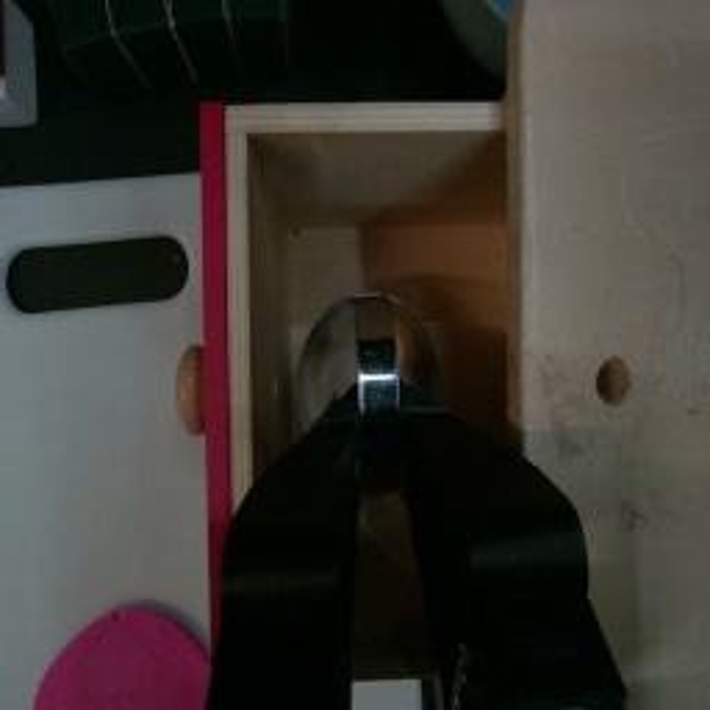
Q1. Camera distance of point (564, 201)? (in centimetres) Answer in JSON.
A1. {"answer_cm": 10.0}

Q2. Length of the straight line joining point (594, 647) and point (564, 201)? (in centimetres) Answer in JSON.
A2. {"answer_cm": 7.1}

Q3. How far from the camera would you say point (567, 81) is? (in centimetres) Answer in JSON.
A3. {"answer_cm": 10.2}

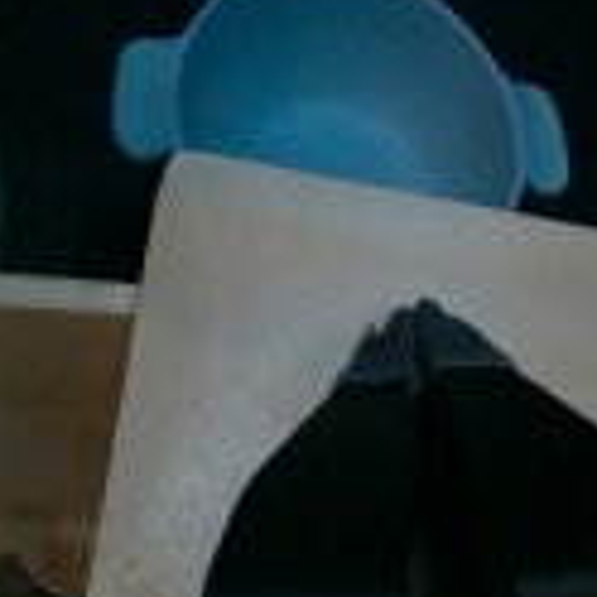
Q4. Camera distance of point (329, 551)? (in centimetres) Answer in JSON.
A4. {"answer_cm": 7.8}

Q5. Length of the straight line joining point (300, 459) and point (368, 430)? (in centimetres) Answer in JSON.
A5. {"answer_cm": 1.1}

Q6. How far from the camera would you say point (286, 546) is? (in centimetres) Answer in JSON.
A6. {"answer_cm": 7.9}

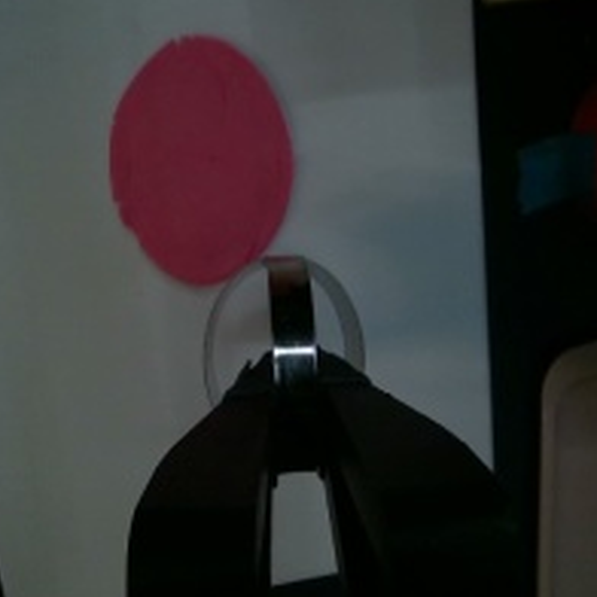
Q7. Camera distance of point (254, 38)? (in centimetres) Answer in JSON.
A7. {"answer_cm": 21.4}

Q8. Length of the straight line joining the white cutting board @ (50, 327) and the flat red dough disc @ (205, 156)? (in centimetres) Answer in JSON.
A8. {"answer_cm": 9.8}

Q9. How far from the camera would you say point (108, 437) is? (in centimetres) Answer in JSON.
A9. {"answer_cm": 23.1}

